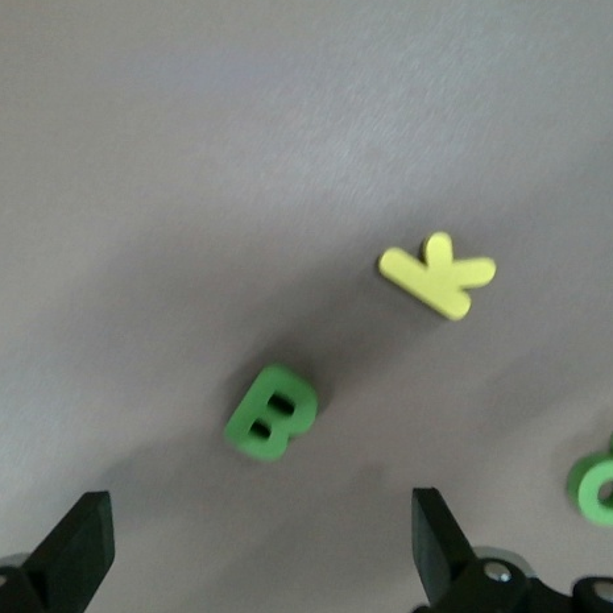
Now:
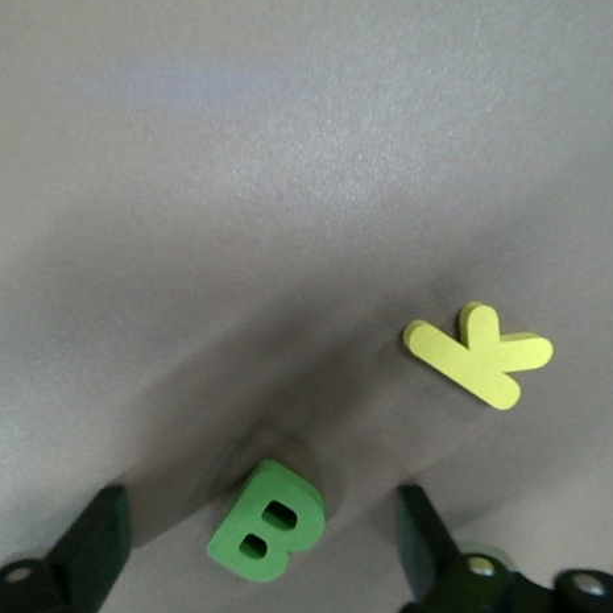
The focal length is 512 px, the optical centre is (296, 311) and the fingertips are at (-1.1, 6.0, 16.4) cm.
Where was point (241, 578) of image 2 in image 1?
[250, 459]
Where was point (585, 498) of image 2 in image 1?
[529, 396]
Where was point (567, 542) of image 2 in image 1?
[515, 436]
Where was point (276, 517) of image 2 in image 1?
[278, 406]
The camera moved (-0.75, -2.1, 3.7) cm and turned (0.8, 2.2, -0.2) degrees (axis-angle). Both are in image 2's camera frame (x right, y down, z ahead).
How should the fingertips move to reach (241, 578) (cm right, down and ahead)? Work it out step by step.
Match in image 1: (250, 459)
Lens distortion: small
With the camera's turn undone = (250, 459) rotated by (-0.8, -2.2, 0.2) degrees = (229, 467)
Parallax in y = 467 − 578 = -111 px
Pixels from centre = 467 − 311 = 156 px
Depth = (focal length × move down − pixels from centre × move ahead) ÷ parallax = (512 × (-2.1) − 156 × 3.7) ÷ (-111) = (-1075.2 − 577.2) ÷ (-111) = -1652.4 ÷ (-111) = 14.9 cm
Right of the camera = (x − centre x) × depth ÷ focal length = (241 − 296) × 14.9 ÷ 512 = -1.6 cm
Down from the camera = (y − centre y) × depth ÷ focal length = (578 − 311) × 14.9 ÷ 512 = 7.8 cm
Offset = (right, down, depth) − fingertips = (-1.6, 7.8, 14.9) − (-1.1, 6.0, 16.4) = (-0.5, 1.8, -1.5) cm
If I closed now, would that point be between the fingertips? maybe
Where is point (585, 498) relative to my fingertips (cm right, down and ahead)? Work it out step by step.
Match in image 1: (529, 396)
Lens distortion: small
With the camera's turn undone = (529, 396) rotated by (-0.8, -2.2, 0.2) degrees = (506, 403)
Parallax in y = 403 − 498 = -95 px
Pixels from centre = 403 − 311 = 92 px
Depth = (focal length × move down − pixels from centre × move ahead) ÷ parallax = (512 × (-2.1) − 92 × 3.7) ÷ (-95) = (-1075.2 − 340.4) ÷ (-95) = -1415.6 ÷ (-95) = 14.9 cm
Right of the camera = (x − centre x) × depth ÷ focal length = (585 − 296) × 14.9 ÷ 512 = 8.4 cm
Down from the camera = (y − centre y) × depth ÷ focal length = (498 − 311) × 14.9 ÷ 512 = 5.4 cm
Offset = (right, down, depth) − fingertips = (8.4, 5.4, 14.9) − (-1.1, 6.0, 16.4) = (9.5, -0.6, -1.5) cm
If I closed now, would that point be between the fingertips? no
